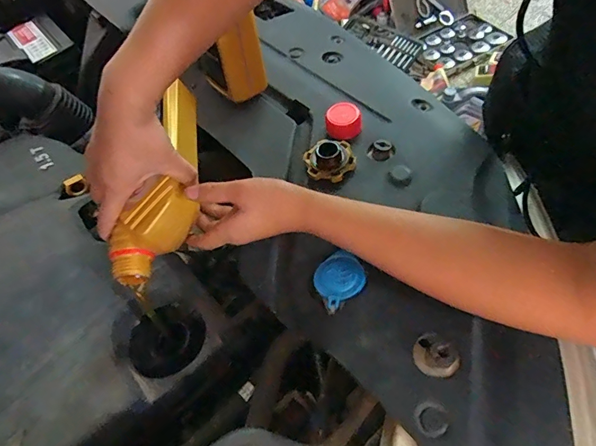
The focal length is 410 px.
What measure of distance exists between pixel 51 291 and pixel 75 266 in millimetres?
40

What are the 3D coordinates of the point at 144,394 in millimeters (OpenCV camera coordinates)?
(-175, 195, 462)

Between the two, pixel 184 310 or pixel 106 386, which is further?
pixel 184 310

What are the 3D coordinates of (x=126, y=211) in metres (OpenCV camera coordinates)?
(-0.184, -0.013, 0.436)

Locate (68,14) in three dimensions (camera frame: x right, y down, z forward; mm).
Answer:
(-517, -469, 911)

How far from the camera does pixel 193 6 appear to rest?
361 mm

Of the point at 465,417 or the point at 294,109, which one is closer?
the point at 465,417

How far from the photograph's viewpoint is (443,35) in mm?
2101

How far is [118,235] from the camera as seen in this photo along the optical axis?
0.44 meters

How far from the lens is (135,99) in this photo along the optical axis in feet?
1.21

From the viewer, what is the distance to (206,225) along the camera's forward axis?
0.47 m

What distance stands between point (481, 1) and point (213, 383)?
260.3 centimetres

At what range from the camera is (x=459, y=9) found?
217.4 cm

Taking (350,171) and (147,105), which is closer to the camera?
(147,105)

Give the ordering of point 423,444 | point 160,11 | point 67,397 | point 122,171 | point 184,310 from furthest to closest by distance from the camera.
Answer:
point 184,310
point 67,397
point 122,171
point 160,11
point 423,444

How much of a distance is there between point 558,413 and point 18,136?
86.2 centimetres

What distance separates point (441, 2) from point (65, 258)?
2.23 m

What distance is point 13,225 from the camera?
0.58 m

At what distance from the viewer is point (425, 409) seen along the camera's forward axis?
12.70 inches

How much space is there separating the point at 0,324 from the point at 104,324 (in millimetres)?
117

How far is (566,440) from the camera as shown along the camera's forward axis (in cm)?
30.3

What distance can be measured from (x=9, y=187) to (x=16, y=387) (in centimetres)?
33.6

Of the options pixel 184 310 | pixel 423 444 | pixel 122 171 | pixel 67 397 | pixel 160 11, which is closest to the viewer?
pixel 423 444
